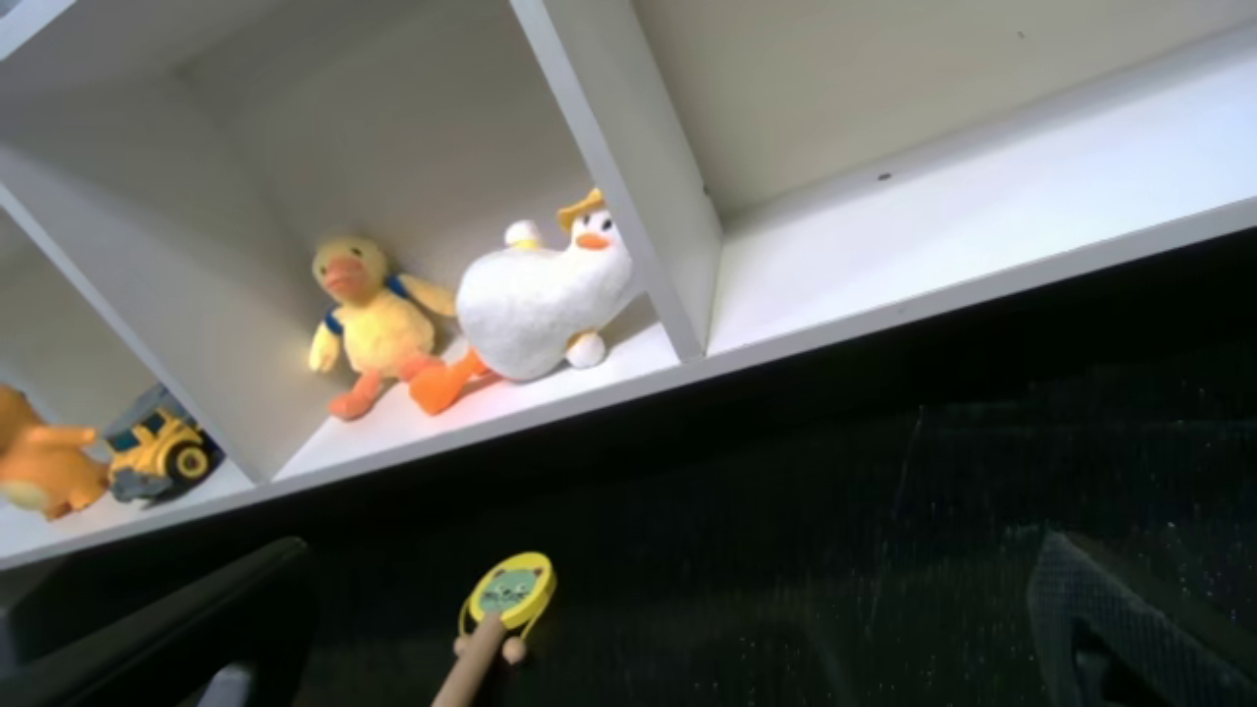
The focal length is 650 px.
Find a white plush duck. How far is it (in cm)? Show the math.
Pixel: (541, 295)
Endpoints: (489, 254), (541, 375)
Size in the image = √((541 − 489)² + (375 − 254)²) = 132 px
Physical size ≈ 7.4 cm
Depth = focal length × physical size / size in the image = 650 × 7.4 / 132 = 36.4 cm
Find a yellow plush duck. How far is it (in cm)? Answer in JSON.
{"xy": [364, 313], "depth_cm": 45.7}
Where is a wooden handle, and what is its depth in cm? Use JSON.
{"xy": [470, 670], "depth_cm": 31.1}
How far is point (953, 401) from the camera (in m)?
0.34
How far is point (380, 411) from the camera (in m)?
0.44
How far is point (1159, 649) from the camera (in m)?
0.07
